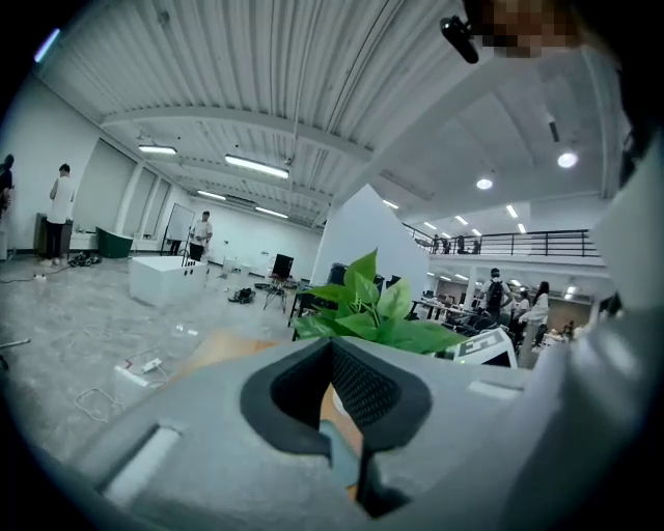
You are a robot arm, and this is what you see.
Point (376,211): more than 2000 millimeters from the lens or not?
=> Yes.
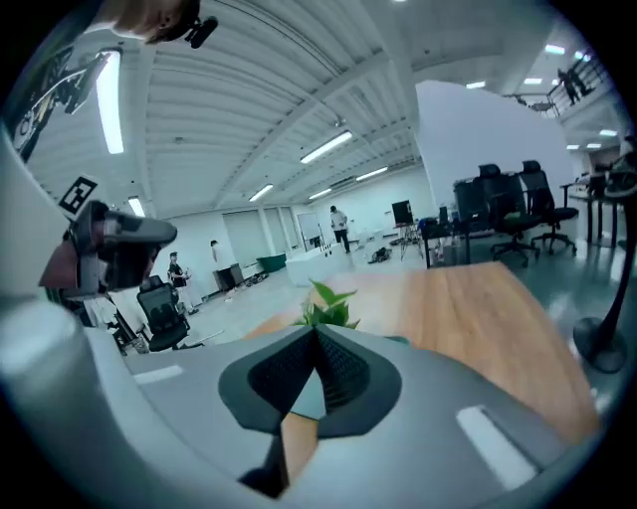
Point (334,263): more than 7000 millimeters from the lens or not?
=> No.
